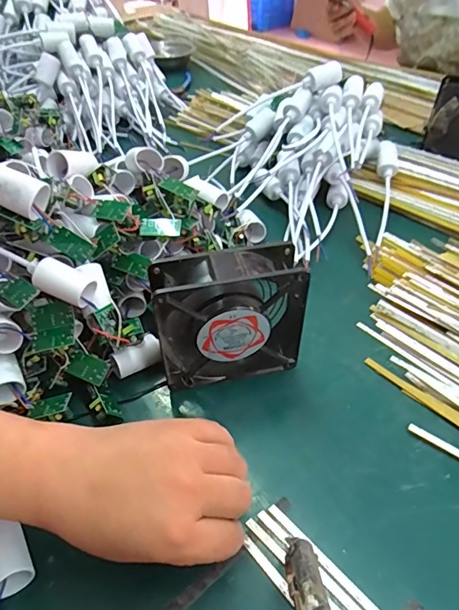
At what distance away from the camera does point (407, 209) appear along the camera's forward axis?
0.570 m

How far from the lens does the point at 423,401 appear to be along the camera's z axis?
37.6 cm

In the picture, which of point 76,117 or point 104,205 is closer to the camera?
point 104,205

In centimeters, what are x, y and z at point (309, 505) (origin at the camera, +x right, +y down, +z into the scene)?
(5.8, 14.6, 31.5)

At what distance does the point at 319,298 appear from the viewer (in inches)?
18.60

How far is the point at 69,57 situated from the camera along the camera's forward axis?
27.62 inches

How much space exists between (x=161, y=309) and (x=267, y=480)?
0.152 meters

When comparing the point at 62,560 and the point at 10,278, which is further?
the point at 10,278

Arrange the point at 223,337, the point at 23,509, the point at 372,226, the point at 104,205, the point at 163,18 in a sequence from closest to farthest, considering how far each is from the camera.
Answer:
the point at 23,509
the point at 223,337
the point at 104,205
the point at 372,226
the point at 163,18

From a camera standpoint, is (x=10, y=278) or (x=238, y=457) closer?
(x=238, y=457)

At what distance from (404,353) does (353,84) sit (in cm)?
40.2

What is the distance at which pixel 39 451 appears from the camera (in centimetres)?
25.2

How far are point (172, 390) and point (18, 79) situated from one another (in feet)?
2.187

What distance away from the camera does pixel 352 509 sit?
12.30 inches

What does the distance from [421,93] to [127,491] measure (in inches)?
38.20

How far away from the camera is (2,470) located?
240 mm

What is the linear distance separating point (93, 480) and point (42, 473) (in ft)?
0.092

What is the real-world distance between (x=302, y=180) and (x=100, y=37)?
0.478 metres

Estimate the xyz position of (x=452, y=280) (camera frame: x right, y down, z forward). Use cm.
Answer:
(23.2, -2.5, 45.4)

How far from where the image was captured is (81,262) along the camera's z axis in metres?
0.378

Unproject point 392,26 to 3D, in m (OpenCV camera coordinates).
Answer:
(0.416, -0.711, 1.124)

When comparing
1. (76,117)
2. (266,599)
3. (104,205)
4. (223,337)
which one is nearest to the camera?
(266,599)

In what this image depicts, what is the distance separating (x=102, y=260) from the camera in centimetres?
39.9
